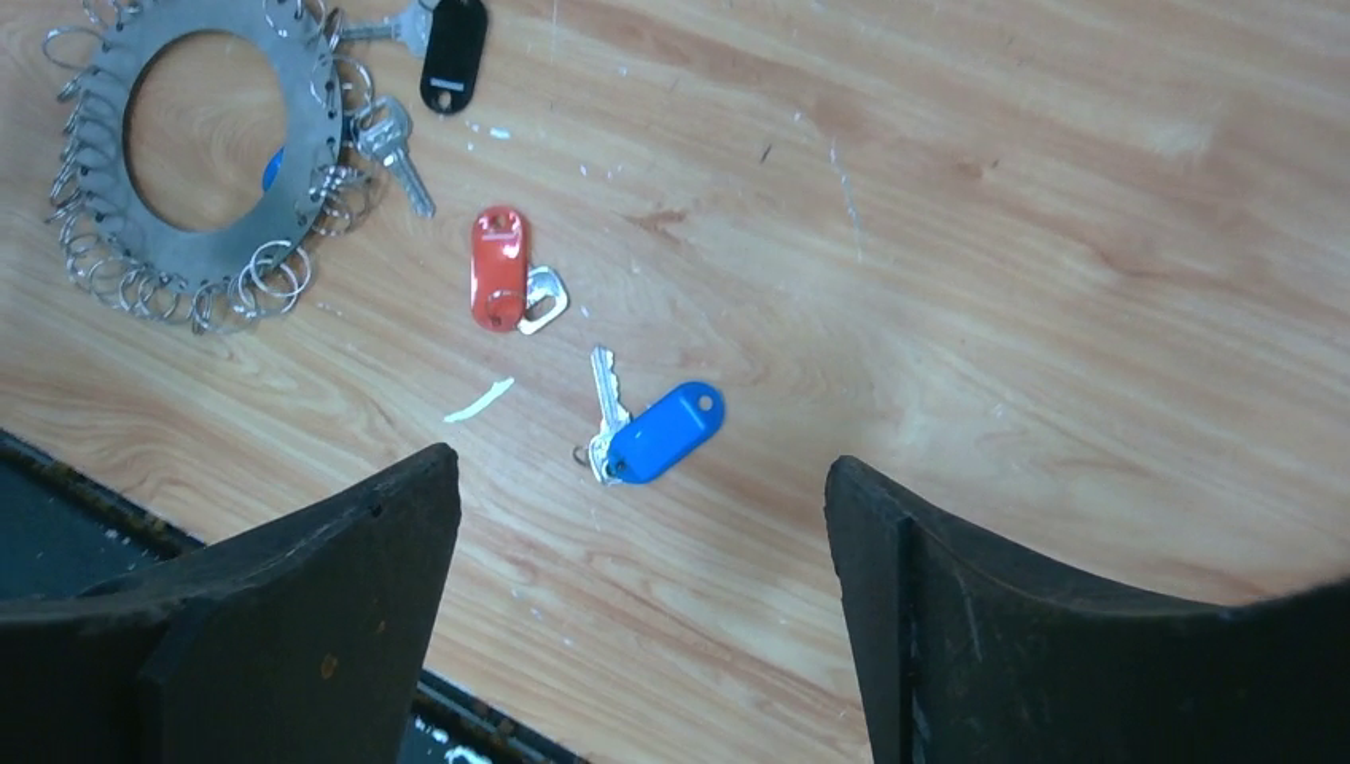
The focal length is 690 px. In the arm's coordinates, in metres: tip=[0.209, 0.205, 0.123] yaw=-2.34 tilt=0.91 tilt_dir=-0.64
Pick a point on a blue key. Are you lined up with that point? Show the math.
Blue key: at (658, 438)
Spot straight below the gripper: (701, 432)
Error right in the picture ≈ -0.016 m
Error up in the picture ≈ -0.003 m
Picture right, in the arm's axes = (cos(yaw), sin(yaw)) = (cos(-2.34), sin(-2.34)) = (-0.696, -0.718)
Picture up, in the arm's axes = (-sin(yaw), cos(yaw)) = (0.718, -0.696)
Move = error right * picture right + error up * picture up = -0.016 * (-0.696, -0.718) + (-0.003) * (0.718, -0.696) = (0.009, 0.014) m
New position = tip + move = (0.209, 0.205) + (0.009, 0.014) = (0.218, 0.219) m
Distance to move = sqrt(0.009^2 + 0.014^2) = 0.017 m
Lined up (within 0.02 m)? 0.017 < 0.02, so yes
